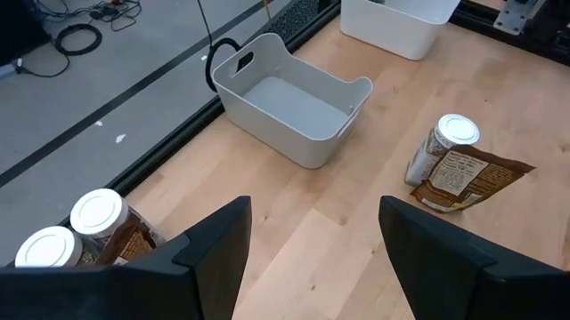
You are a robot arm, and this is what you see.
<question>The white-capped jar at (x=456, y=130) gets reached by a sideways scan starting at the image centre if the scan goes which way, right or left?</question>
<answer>Right.</answer>
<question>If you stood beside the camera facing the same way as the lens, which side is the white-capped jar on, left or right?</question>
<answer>Right.</answer>
